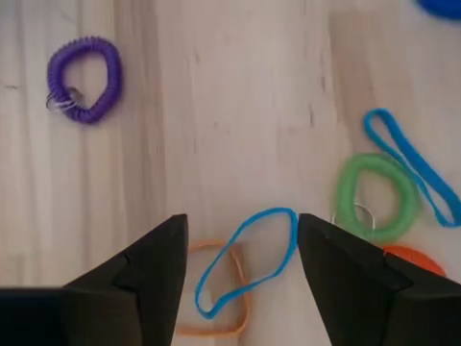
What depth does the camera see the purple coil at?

19 centimeters.

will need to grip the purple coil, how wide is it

5 centimeters.

